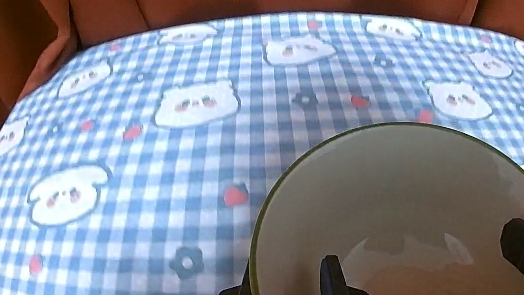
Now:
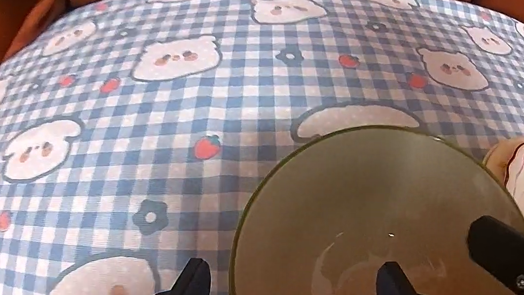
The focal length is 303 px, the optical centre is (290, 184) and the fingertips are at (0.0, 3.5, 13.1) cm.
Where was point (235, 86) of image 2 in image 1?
[257, 133]
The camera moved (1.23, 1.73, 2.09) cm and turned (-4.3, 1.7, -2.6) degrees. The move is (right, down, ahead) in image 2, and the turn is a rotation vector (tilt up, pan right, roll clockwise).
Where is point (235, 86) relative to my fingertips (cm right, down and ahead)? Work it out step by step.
In image 1: (257, 133)
Lens distortion: too large to triangulate
Depth by eye ≈ 27.6 cm
Right of the camera ≈ -5.2 cm
Down from the camera ≈ -9.4 cm
From the fingertips = (right, down, depth) - fingertips = (-5.2, -9.4, 27.6) - (0.0, 3.5, 13.1) = (-5.2, -12.9, 14.5) cm
Between the fingers? no
